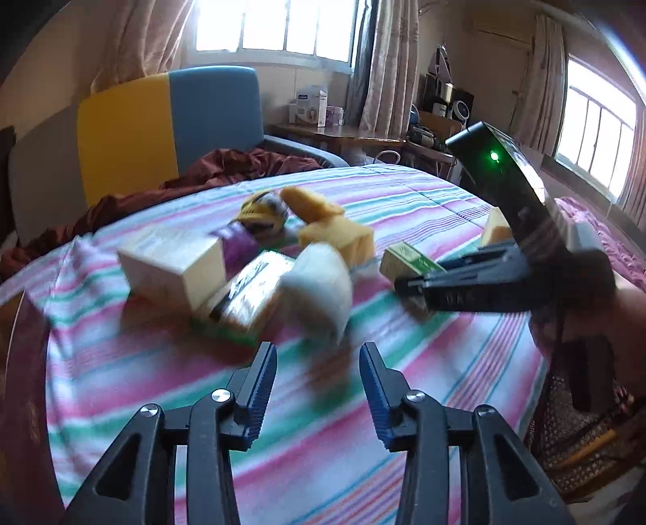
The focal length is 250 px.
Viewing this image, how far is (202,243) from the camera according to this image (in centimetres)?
18.2

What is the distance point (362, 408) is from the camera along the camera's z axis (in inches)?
5.59

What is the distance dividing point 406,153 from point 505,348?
1799 mm

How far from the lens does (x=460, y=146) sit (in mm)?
101

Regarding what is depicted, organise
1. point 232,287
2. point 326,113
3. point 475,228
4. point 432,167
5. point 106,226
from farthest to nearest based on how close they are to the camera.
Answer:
point 432,167 → point 326,113 → point 475,228 → point 106,226 → point 232,287

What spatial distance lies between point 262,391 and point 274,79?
4.869 ft

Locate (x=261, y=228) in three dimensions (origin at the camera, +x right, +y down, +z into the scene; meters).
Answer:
(-0.065, -0.062, 0.277)

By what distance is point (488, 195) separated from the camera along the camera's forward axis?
3.94 inches

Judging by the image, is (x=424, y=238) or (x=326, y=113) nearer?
(x=424, y=238)

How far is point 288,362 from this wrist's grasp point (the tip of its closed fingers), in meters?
0.046

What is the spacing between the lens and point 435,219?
391 mm

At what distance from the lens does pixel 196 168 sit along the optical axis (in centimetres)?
50.4

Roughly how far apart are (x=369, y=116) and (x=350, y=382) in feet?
5.502

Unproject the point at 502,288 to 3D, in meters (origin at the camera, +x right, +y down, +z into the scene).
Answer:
(0.090, 0.003, 0.097)

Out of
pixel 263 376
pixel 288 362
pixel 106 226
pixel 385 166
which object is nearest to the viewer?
pixel 263 376

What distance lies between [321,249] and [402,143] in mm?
1262

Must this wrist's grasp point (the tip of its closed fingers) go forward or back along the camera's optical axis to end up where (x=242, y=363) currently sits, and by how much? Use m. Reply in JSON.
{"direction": "forward", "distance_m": 0.030}

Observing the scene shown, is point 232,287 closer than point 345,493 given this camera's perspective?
No

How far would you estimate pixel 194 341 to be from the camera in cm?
16.9

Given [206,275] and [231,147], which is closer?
[206,275]

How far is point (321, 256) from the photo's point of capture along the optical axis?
15.6cm

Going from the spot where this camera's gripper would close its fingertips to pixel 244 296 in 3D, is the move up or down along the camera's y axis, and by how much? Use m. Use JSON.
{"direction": "up", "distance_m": 0.024}

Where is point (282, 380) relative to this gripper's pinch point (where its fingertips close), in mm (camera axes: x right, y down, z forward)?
(-23, 30, 24)

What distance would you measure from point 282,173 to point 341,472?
0.677 m

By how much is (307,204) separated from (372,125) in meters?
1.505

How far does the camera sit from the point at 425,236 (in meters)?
0.332

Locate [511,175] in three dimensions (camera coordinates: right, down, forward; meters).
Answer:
(0.094, -0.052, 0.085)
